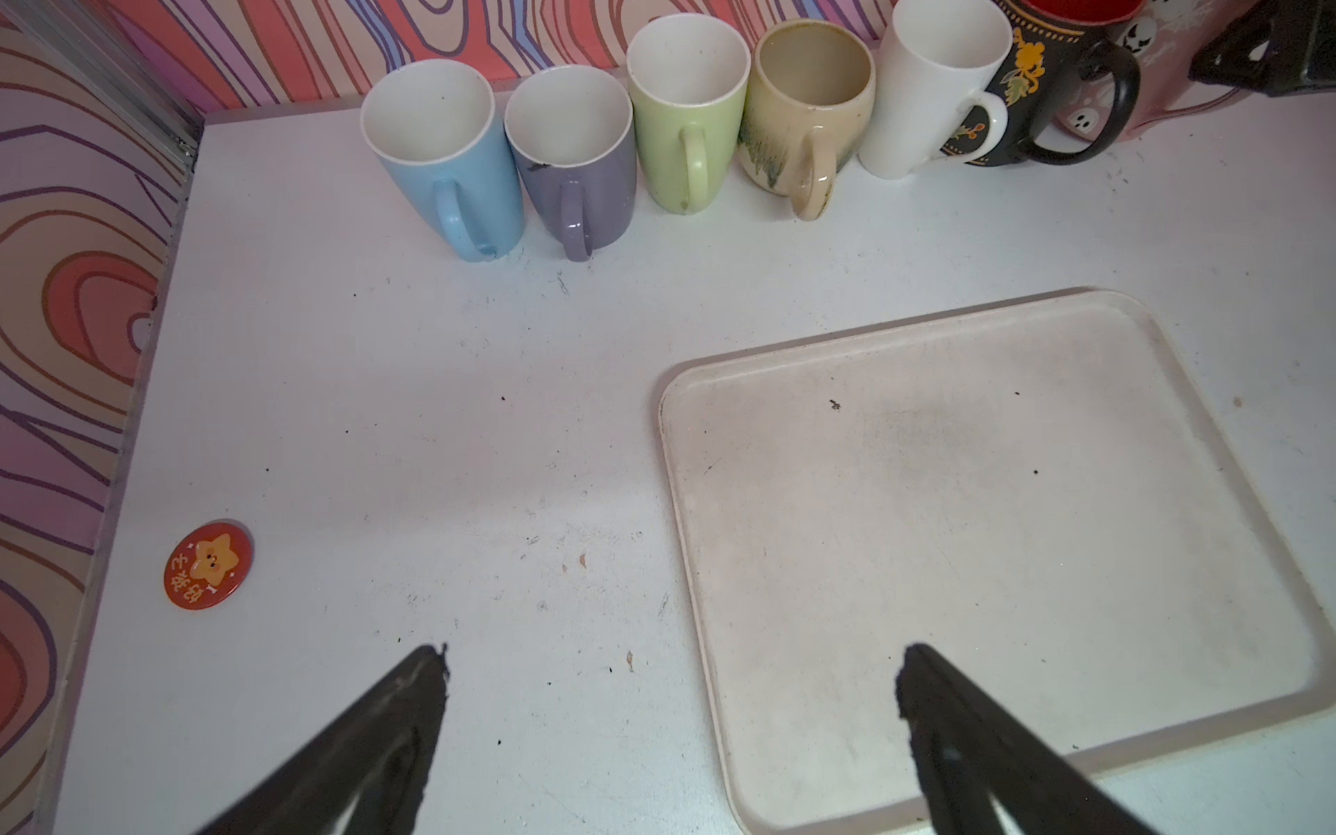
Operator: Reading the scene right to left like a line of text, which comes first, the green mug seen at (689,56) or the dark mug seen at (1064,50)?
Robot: The dark mug.
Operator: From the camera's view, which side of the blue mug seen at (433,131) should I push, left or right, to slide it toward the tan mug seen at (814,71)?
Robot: Left.
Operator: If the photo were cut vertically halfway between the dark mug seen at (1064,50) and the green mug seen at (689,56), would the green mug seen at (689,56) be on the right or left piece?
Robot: Left.
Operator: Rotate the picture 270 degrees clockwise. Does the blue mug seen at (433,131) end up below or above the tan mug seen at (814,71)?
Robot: Below.
